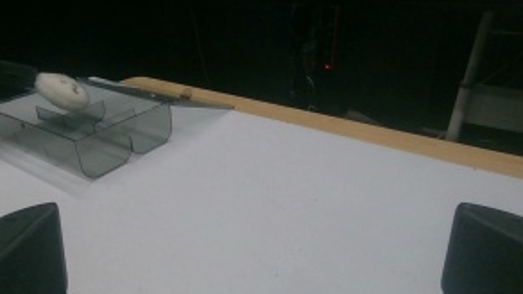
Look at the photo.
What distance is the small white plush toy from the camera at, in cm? 46.1
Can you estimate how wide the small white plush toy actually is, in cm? 3.8
